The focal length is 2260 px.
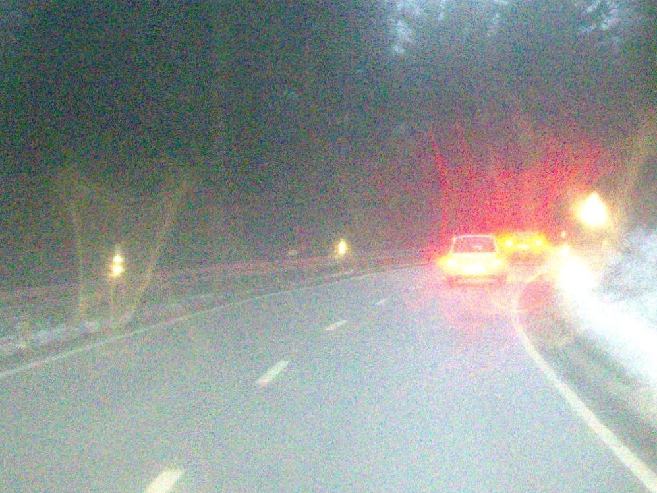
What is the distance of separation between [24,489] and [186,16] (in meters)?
54.0

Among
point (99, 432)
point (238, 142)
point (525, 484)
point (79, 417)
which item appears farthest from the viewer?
point (238, 142)

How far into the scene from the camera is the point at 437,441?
16.7m

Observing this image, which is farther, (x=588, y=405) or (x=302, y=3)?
(x=302, y=3)

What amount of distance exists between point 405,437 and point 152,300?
860 inches

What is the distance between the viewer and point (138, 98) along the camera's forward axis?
200 ft

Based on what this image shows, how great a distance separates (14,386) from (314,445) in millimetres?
7008

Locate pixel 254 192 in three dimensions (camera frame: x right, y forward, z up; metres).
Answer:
(-2.10, 63.85, 1.50)

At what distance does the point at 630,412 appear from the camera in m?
19.7

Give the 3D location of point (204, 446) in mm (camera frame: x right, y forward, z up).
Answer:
(-906, 16575, -1454)

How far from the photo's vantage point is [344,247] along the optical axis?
78.2 metres

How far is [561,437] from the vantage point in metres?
16.9

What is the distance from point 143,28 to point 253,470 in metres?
48.8

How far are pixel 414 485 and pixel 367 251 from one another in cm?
6456

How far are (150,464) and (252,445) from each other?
1.48 meters

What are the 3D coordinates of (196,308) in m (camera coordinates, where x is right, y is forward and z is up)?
(-2.25, 38.70, -1.05)

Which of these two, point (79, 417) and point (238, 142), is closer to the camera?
point (79, 417)

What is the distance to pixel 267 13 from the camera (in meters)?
63.8

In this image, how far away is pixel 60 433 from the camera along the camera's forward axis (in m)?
17.1

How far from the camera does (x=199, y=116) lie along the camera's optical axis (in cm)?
6198

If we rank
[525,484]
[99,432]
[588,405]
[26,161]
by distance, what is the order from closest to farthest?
1. [525,484]
2. [99,432]
3. [588,405]
4. [26,161]

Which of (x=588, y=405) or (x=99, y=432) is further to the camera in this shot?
(x=588, y=405)

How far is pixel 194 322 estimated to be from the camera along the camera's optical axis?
128ft
